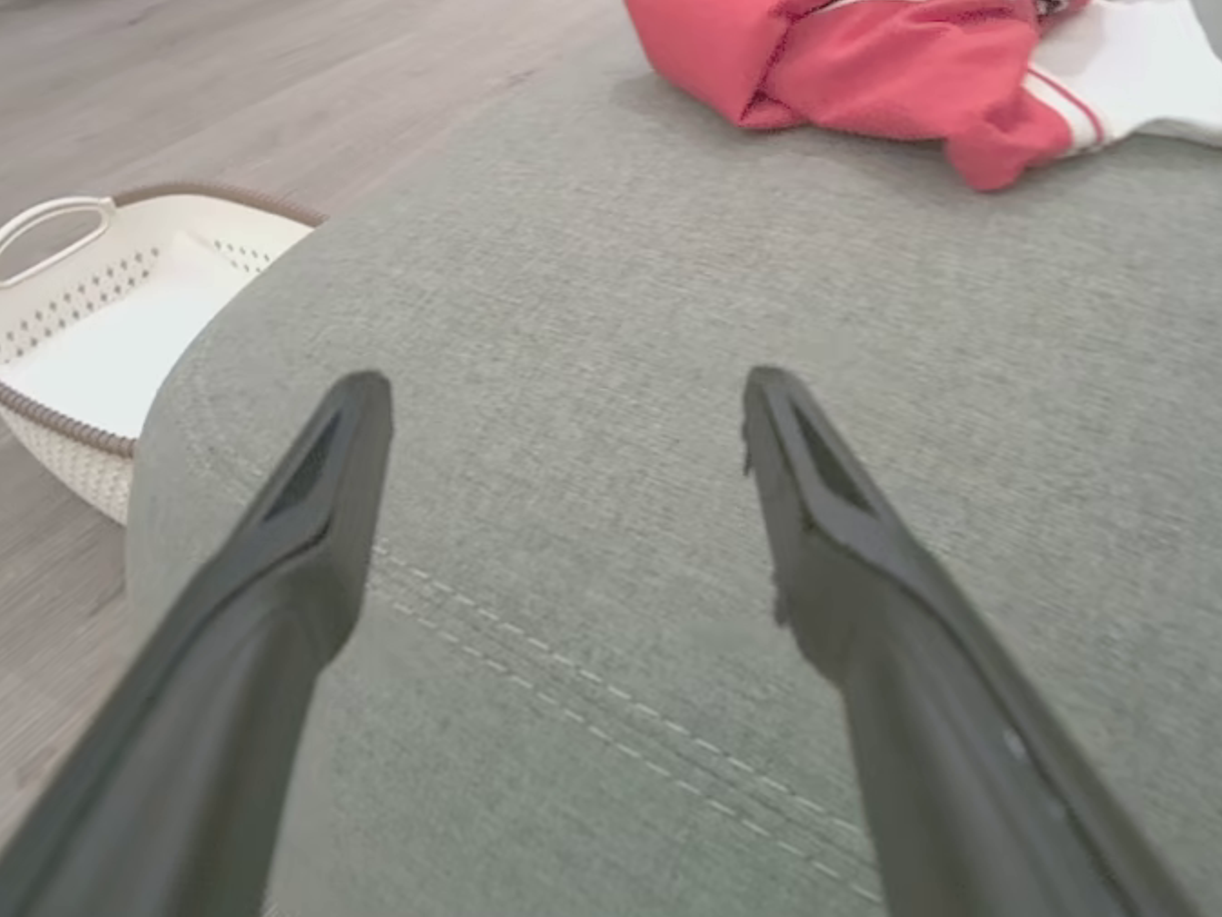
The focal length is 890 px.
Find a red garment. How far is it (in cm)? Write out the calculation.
Location: (817, 17)
Edges: (630, 13), (1042, 29)
Apparent size = √((1042 − 630)² + (29 − 13)²) = 412 px
Actual size ≈ 13.4 cm
Distance from the camera = focal length × actual size / apparent size = 890 × 13.4 / 412 = 28.9 cm
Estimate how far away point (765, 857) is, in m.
0.156
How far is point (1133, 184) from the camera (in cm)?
24.6
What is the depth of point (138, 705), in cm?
6.4
